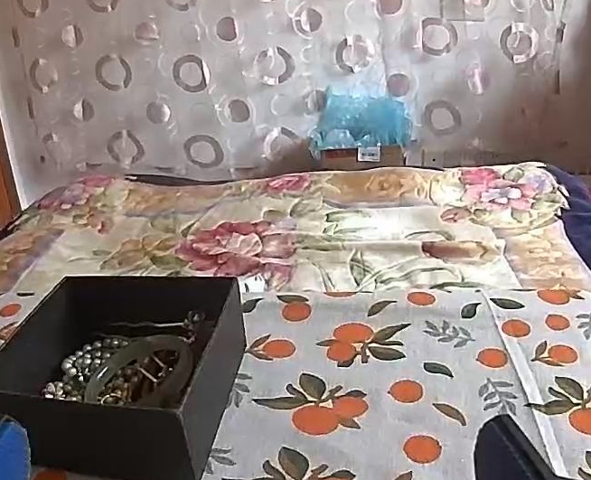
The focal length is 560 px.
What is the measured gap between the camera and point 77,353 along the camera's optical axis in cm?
36.2

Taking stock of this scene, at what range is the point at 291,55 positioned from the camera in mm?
2024

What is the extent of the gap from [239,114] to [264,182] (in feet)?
2.453

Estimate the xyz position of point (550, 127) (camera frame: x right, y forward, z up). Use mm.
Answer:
(1011, 2007, 448)

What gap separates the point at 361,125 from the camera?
2041 millimetres

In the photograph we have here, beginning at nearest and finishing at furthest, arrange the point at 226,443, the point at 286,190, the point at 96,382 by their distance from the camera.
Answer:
the point at 226,443 → the point at 96,382 → the point at 286,190

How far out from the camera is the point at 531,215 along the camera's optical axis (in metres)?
1.215

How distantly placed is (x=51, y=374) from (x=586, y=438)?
0.334 m

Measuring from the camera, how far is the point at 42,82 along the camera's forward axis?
209.1 cm

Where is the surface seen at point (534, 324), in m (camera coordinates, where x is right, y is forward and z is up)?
(0.172, 0.370, -0.058)

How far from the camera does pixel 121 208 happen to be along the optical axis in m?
1.403

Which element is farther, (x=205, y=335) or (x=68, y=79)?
(x=68, y=79)

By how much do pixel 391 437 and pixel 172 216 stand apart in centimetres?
115.2

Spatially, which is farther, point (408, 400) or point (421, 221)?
point (421, 221)

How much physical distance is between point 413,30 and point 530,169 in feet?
2.737

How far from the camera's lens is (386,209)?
1.311 meters

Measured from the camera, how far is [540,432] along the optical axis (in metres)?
0.277

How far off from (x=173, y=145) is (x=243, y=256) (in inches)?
46.84

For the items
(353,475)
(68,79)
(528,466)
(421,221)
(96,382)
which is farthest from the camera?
(68,79)

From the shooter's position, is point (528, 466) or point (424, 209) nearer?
point (528, 466)

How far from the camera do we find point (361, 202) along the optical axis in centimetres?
133.9

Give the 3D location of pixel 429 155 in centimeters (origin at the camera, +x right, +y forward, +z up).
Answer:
(52.3, 210.7, 32.8)

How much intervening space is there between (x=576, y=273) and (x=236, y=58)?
1.501m
